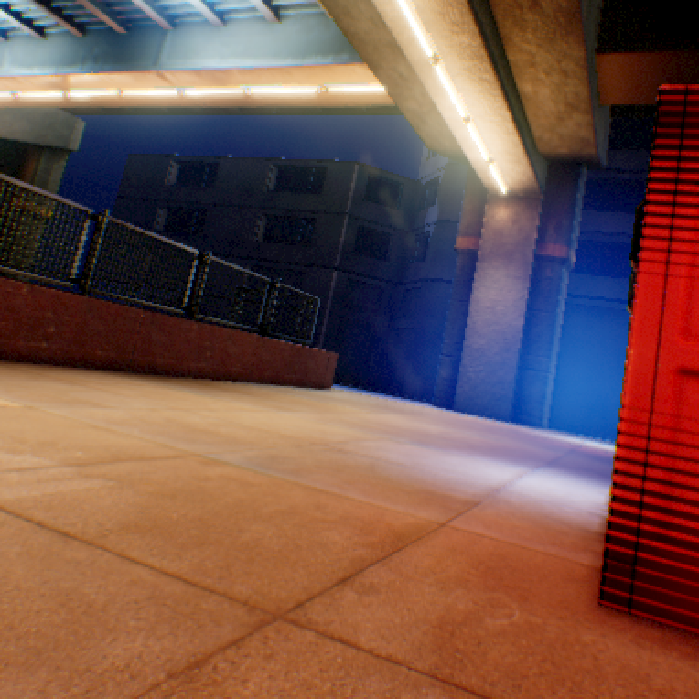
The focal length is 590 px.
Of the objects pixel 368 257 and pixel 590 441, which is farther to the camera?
pixel 368 257

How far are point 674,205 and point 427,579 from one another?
168cm

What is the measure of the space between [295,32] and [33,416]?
1318 centimetres

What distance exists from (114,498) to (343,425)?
4483 millimetres

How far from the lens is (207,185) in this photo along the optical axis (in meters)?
36.2

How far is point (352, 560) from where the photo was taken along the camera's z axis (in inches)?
86.0

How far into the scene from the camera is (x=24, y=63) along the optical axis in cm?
1845

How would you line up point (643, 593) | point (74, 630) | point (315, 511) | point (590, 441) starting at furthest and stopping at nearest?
point (590, 441), point (315, 511), point (643, 593), point (74, 630)

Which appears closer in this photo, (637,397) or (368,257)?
(637,397)

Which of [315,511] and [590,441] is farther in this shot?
[590,441]

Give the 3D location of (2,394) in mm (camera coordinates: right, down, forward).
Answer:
(-2532, 290, 4636)

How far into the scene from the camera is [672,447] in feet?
6.89

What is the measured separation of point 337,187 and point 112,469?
2990 centimetres

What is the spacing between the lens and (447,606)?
6.24ft

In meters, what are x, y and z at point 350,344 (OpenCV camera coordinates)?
(0.19, -0.42, 31.51)

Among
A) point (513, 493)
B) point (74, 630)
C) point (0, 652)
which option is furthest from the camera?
point (513, 493)

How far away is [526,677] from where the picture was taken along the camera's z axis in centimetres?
152

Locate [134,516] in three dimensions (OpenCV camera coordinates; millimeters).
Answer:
(-757, 580, 2270)

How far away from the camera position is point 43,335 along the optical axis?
7.68 meters

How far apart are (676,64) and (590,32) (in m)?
2.23

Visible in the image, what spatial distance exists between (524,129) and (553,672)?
1268 centimetres

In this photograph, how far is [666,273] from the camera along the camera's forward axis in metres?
2.15

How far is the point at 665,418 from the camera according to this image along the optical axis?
6.95 feet
